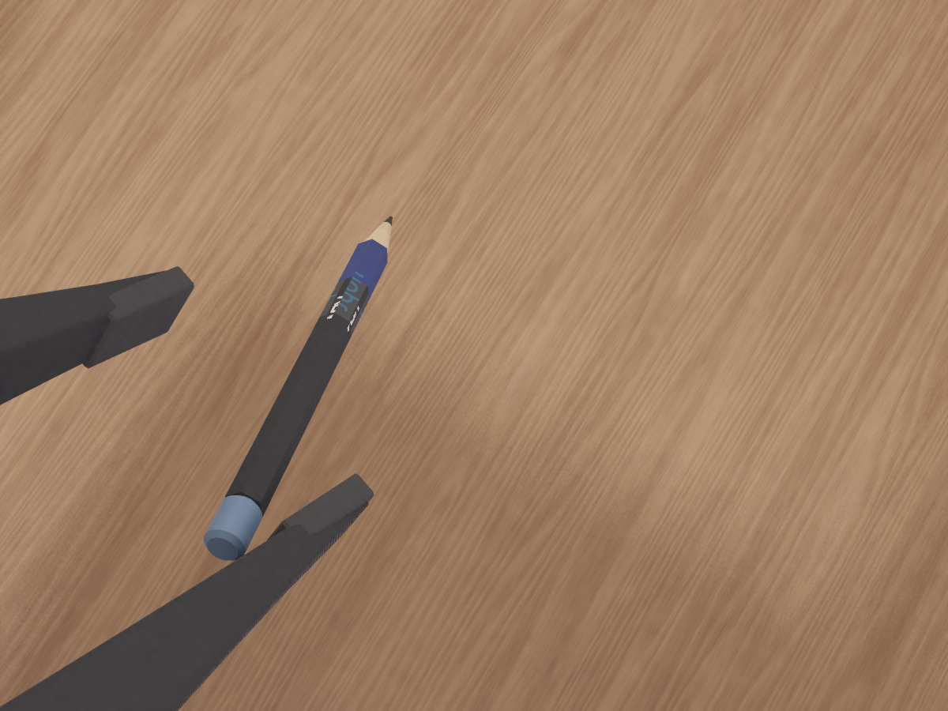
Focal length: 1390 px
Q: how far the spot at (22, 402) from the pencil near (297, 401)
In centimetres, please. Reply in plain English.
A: Around 121.1 cm.
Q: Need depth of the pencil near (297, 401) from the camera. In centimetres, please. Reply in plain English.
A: Roughly 26.7 cm.
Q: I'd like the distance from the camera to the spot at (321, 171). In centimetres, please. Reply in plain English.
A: I'd estimate 147.4 cm.
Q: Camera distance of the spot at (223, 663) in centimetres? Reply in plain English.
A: The depth is 132.8 cm.
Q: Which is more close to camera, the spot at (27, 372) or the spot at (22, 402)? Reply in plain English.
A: The spot at (27, 372) is closest.
